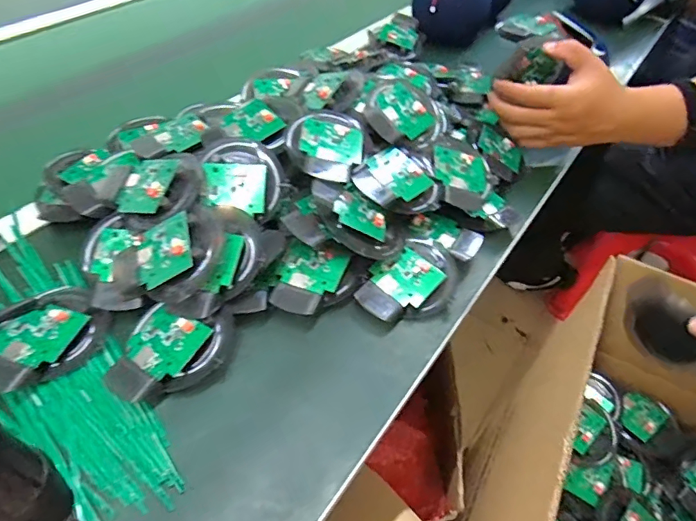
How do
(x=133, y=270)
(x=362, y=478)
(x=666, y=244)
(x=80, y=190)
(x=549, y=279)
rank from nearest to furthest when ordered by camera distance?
(x=133, y=270) < (x=80, y=190) < (x=362, y=478) < (x=666, y=244) < (x=549, y=279)

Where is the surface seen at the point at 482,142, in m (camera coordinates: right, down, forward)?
(0.164, -0.144, 0.544)

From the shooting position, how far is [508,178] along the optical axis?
0.531 meters

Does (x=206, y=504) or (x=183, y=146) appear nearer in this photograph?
(x=206, y=504)

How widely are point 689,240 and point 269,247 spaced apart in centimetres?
106.6

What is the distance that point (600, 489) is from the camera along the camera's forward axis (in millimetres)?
564

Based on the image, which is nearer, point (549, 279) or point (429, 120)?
point (429, 120)

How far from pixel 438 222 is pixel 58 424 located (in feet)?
1.261

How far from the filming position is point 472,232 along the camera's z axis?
0.461m

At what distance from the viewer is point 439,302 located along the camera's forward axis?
1.375 feet

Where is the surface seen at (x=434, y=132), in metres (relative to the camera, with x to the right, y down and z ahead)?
(0.098, -0.145, 0.505)

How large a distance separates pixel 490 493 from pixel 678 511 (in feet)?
0.745

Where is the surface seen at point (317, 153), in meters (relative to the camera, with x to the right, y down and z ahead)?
(-0.029, -0.103, 0.427)

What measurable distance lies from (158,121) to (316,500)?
446 mm

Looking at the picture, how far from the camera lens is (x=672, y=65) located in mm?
1226

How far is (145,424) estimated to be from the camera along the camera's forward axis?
1.098 ft

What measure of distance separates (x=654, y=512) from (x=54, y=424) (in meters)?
0.688

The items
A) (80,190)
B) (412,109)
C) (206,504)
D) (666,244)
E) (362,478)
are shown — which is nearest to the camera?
(206,504)

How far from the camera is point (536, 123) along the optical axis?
536 mm

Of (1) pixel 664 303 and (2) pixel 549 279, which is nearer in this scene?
(1) pixel 664 303

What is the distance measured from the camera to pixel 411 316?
16.24 inches

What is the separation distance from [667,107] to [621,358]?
1.140ft

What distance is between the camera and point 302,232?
401mm
